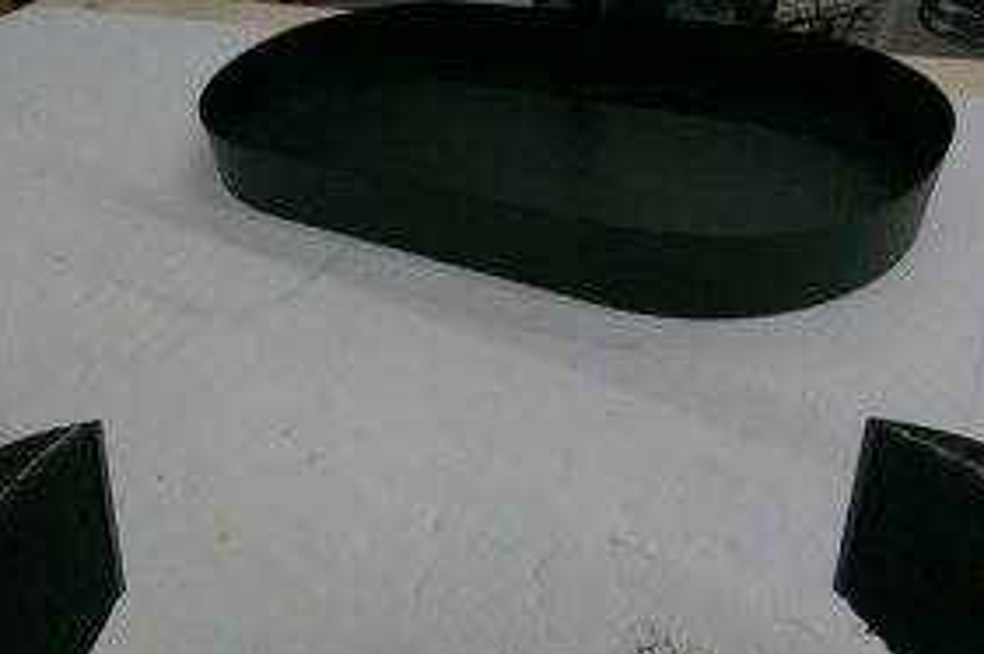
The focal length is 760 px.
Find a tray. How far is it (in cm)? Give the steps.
Pixel: (600, 159)
Endpoints: (209, 129), (932, 190)
Apparent size = sqrt((932 - 209)**2 + (190 - 129)**2) = 726 px
Actual size ~ 28.5 cm
Depth = focal length * actual size / apparent size = 760 * 28.5 / 726 = 29.8 cm
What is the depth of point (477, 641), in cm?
16.8
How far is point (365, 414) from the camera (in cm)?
22.3
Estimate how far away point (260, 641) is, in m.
0.176
